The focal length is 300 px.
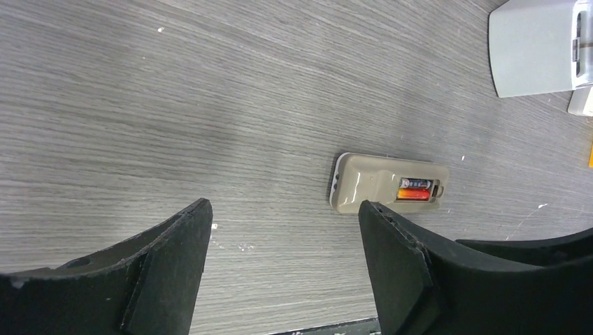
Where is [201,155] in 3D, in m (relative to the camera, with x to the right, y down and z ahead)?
(-0.063, -0.009, 0.198)

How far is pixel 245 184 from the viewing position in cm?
21.8

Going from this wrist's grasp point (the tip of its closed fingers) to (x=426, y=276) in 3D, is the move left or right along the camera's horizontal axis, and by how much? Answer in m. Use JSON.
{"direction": "right", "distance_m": 0.038}

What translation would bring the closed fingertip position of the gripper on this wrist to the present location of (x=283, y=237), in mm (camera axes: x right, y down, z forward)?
(-7, 38, 95)

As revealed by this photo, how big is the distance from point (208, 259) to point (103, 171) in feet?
0.300

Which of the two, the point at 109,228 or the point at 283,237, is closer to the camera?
the point at 109,228

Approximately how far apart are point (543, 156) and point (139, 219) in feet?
1.645

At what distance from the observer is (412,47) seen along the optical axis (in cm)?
26.0

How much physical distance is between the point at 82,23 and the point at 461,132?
1.092 ft

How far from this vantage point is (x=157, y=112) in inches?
7.09

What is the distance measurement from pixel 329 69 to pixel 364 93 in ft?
0.130

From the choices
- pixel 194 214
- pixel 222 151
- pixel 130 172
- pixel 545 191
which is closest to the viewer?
pixel 194 214

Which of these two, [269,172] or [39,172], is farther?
[269,172]

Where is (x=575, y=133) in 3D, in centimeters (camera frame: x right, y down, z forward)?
(41.9, -5.2, 44.8)

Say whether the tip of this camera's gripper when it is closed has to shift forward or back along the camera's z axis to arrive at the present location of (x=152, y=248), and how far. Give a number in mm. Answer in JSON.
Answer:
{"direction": "back", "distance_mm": 62}

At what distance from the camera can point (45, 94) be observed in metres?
0.154

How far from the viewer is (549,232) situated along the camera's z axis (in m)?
0.492

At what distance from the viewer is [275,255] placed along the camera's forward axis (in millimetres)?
245

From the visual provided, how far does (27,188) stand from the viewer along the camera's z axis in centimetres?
15.9

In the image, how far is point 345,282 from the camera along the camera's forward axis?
29.1 centimetres

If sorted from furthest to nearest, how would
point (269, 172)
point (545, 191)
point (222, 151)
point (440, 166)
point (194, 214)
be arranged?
point (545, 191) > point (440, 166) > point (269, 172) > point (222, 151) > point (194, 214)

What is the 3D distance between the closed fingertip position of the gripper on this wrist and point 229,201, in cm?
7.9

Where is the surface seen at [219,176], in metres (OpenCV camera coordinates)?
(-0.053, 0.006, 0.207)

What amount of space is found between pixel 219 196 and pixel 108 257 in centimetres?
12.9

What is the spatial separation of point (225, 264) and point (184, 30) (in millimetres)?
161

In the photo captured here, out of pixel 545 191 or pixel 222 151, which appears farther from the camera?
pixel 545 191

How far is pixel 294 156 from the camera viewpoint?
23.1 cm
